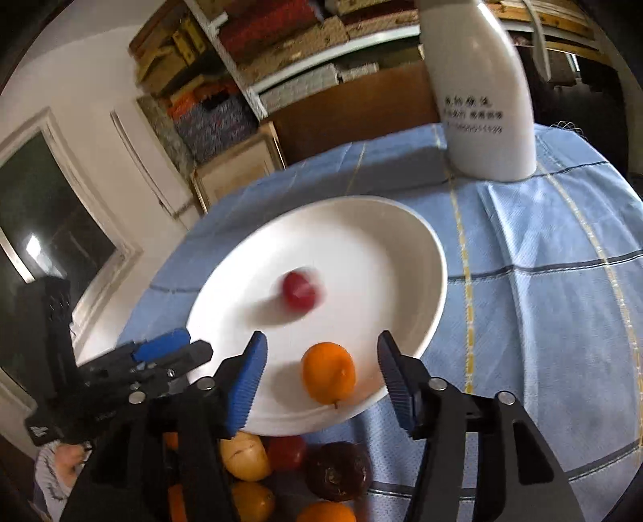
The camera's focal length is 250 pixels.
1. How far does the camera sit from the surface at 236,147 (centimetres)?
113.7 cm
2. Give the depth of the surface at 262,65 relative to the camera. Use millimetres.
804 mm
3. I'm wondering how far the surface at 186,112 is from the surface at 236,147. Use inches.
19.8 in
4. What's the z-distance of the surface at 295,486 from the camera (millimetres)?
123 mm
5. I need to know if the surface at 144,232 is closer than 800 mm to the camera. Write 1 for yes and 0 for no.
0
